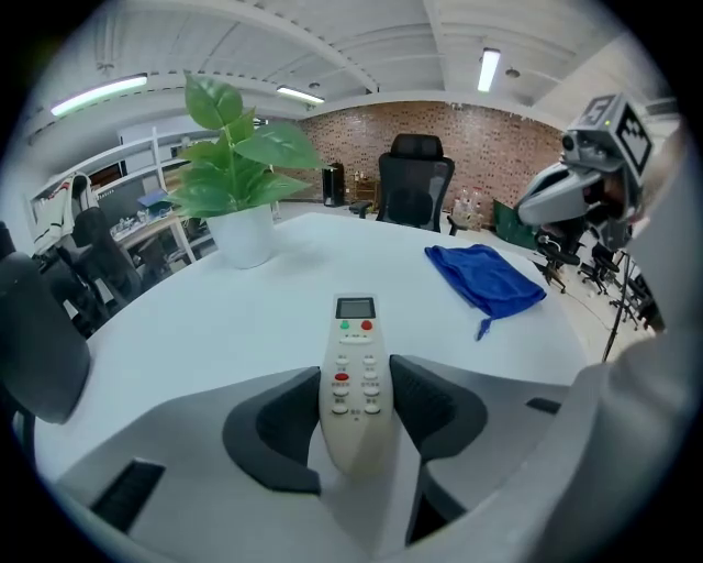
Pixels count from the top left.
In three-dimensional space, how far apart are the point at (258,139) and the point at (409,313)? No need to be exact.
Answer:
About 206 millimetres
Is the point at (450,348) nearer than 200 millimetres to the camera or not? Yes or no?
Answer:
Yes
How far is the point at (486,207) from me, looking through this camera? No need to be exact.
Answer:
About 2795 millimetres
Report the depth value at the point at (285,362). No need to be exact.
Answer:
About 112 millimetres
Can you measure the point at (470,162) to the point at (327,409)? No need to be exact.
Answer:
About 4134 millimetres
Estimate the camera's range to the point at (258,139). No need to be exact.
Answer:
About 102 millimetres
